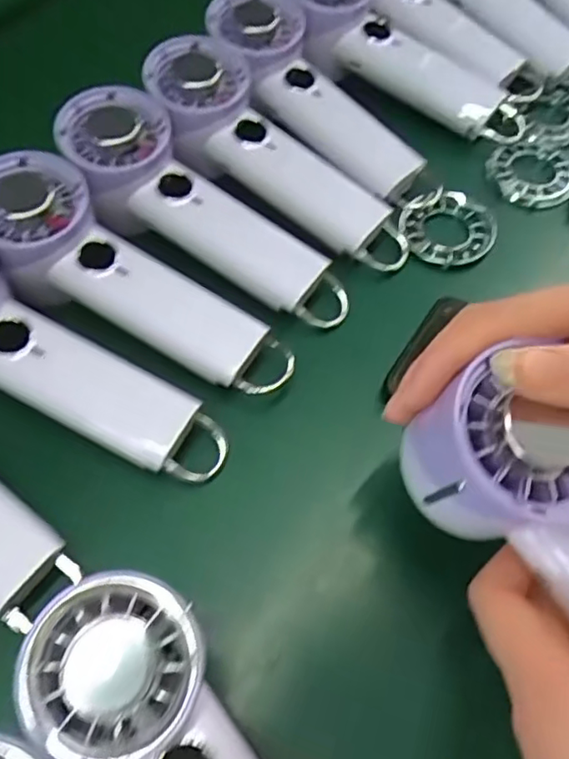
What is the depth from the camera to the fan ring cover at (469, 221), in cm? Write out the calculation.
Edge pixels: (398, 228), (497, 228)
Real span across the view ≈ 6.2 cm
Span in the image = 497 − 398 = 99 px
Focal length ≈ 610 px
Depth = focal length × real span ÷ span in the image = 610 × 6.2 ÷ 99 = 38.2 cm
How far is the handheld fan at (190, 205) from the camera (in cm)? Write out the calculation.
Edge pixels: (68, 99), (322, 329)
Real span across the view ≈ 19.8 cm
Span in the image = √((322 − 68)² + (329 − 99)²) = 343 px
Depth = focal length × real span ÷ span in the image = 610 × 19.8 ÷ 343 = 35.2 cm
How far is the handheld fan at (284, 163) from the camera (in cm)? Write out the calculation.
Edge pixels: (155, 46), (382, 272)
Real span across the view ≈ 19.7 cm
Span in the image = √((382 − 155)² + (272 − 46)²) = 320 px
Depth = focal length × real span ÷ span in the image = 610 × 19.7 ÷ 320 = 37.6 cm
